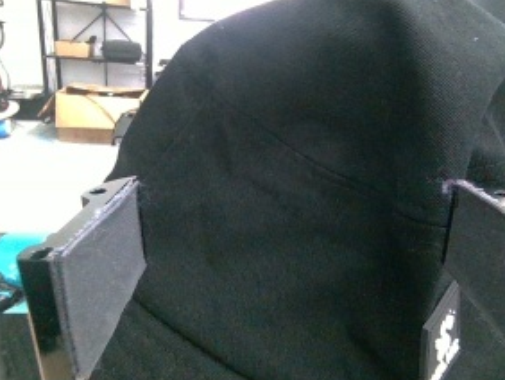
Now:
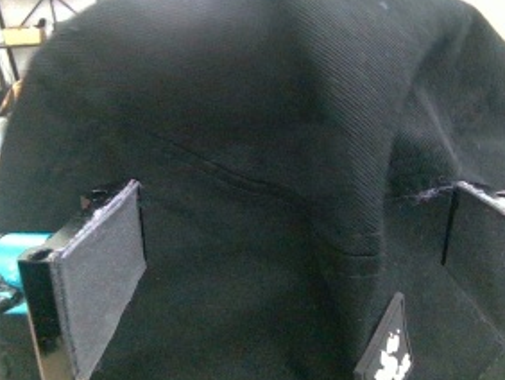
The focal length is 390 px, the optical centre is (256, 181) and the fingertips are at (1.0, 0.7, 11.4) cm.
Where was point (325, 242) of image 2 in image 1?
[407, 217]
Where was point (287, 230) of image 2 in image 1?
[361, 219]
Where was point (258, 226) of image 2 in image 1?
[334, 212]
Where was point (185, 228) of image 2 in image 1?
[272, 207]
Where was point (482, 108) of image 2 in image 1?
out of view
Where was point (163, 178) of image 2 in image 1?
[259, 162]
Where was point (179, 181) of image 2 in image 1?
[271, 167]
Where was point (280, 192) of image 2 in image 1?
[357, 185]
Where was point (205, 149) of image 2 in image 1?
[297, 142]
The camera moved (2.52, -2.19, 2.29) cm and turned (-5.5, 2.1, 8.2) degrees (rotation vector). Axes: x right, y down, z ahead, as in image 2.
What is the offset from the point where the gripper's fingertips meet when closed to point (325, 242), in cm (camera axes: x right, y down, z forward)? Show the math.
Same point in image 1: (407, 217)
Lens distortion: small
Corrected for the turn = (407, 217) rotated by (5.5, -2.1, -8.2) degrees = (391, 159)
Parallax in y = 159 − 242 = -83 px
Pixels from centre = 159 − 181 = -22 px
Depth = (focal length × move down − pixels from centre × move ahead) ÷ parallax = (390 × (-2.19) − (-22) × 2.29) ÷ (-83) = (-854.1 − (-50.38)) ÷ (-83) = -803.72 ÷ (-83) = 9.7 cm
Right of the camera = (x − centre x) × depth ÷ focal length = (325 − 256) × 9.7 ÷ 390 = 1.7 cm
Down from the camera = (y − centre y) × depth ÷ focal length = (242 − 181) × 9.7 ÷ 390 = 1.5 cm
Offset = (right, down, depth) − fingertips = (1.7, 1.5, 9.7) − (1.0, 0.7, 11.4) = (0.7, 0.8, -1.7) cm
Between the fingers? yes
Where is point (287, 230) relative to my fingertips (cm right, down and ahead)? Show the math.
Same point in image 1: (361, 219)
Lens distortion: small
Corrected for the turn = (361, 219) rotated by (5.5, -2.1, -8.2) degrees = (347, 167)
Parallax in y = 167 − 230 = -63 px
Pixels from centre = 167 − 181 = -14 px
Depth = (focal length × move down − pixels from centre × move ahead) ÷ parallax = (390 × (-2.19) − (-14) × 2.29) ÷ (-63) = (-854.1 − (-32.06)) ÷ (-63) = -822.04 ÷ (-63) = 13.0 cm
Right of the camera = (x − centre x) × depth ÷ focal length = (287 − 256) × 13.0 ÷ 390 = 1.0 cm
Down from the camera = (y − centre y) × depth ÷ focal length = (230 − 181) × 13.0 ÷ 390 = 1.6 cm
Offset = (right, down, depth) − fingertips = (1.0, 1.6, 13.0) − (1.0, 0.7, 11.4) = (0.0, 0.9, 1.6) cm
Between the fingers? maybe
